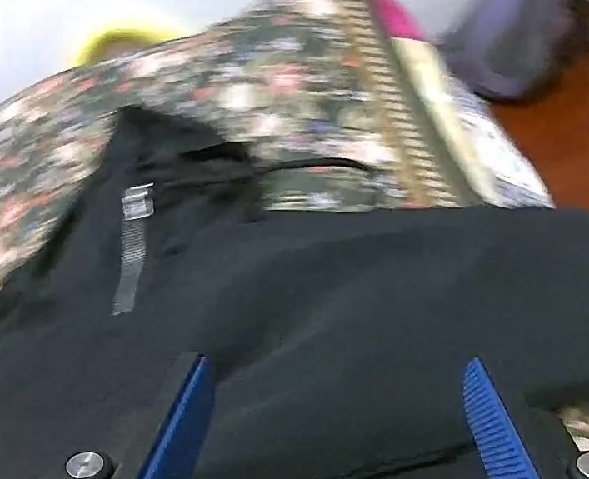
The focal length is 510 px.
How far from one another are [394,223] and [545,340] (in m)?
0.106

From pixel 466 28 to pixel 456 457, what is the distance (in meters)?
1.335

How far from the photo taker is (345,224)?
0.300 meters

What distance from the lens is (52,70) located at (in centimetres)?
138.2

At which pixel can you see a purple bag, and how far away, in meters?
(516, 37), 1.170 meters

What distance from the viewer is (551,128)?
116.5 centimetres

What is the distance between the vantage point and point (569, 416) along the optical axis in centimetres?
22.0

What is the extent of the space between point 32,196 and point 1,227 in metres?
0.061

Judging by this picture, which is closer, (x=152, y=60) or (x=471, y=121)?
(x=471, y=121)

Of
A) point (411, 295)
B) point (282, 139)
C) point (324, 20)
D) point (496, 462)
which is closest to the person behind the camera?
point (496, 462)

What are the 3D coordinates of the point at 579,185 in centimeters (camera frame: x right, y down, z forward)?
(63.5, -12.2, 101.8)

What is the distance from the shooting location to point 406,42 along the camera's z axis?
656mm

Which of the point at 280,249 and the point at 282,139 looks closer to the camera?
the point at 280,249

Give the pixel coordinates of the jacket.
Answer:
(201, 318)

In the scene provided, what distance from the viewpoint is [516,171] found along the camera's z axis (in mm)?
597

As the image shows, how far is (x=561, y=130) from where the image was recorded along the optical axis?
1.148 metres

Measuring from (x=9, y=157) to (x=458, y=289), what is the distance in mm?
678

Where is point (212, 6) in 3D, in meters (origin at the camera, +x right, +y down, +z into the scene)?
(-0.242, -0.657, 1.336)

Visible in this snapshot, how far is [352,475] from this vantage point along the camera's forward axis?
199 mm
